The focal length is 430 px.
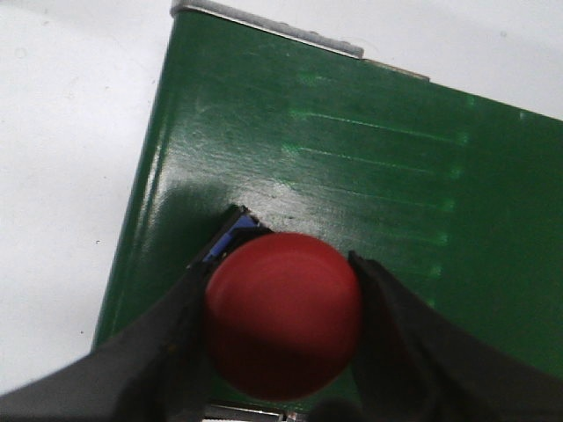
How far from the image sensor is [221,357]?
9.9 cm

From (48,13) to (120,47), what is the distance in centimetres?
4.0

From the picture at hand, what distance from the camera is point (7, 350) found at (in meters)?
0.222

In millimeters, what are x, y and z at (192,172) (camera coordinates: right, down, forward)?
(-36, -8, 173)

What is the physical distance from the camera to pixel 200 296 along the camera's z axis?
10.2 cm

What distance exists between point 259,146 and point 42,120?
12.7 centimetres

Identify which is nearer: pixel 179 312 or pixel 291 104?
pixel 179 312

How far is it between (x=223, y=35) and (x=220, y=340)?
124 millimetres

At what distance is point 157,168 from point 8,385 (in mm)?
150

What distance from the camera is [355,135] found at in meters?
0.185

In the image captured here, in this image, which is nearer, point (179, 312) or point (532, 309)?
point (179, 312)

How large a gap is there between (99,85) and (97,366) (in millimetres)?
196

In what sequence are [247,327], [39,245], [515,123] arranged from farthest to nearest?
[39,245]
[515,123]
[247,327]

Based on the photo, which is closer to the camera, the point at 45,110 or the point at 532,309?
the point at 532,309

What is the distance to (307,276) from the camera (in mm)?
102

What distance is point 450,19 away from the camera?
27.1 cm

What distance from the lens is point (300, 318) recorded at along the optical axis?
9.9 cm

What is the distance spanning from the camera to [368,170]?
185mm

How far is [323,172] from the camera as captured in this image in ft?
0.598

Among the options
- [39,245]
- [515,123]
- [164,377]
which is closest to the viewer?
[164,377]

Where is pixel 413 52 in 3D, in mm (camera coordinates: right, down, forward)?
(80, -85, 265)

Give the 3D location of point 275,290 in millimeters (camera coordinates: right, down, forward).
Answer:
(-2, 23, 100)
